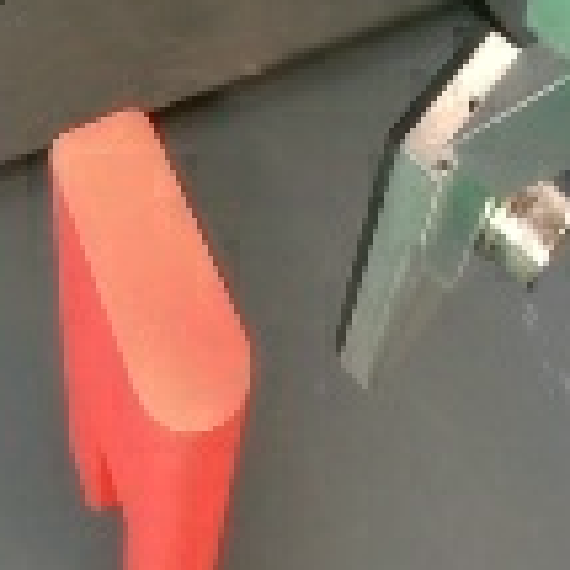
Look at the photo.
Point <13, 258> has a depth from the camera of 283mm.
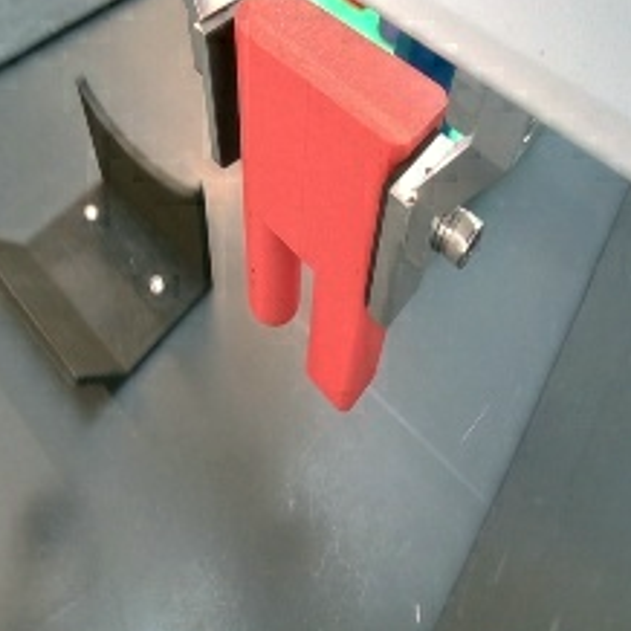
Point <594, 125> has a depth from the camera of 68mm.
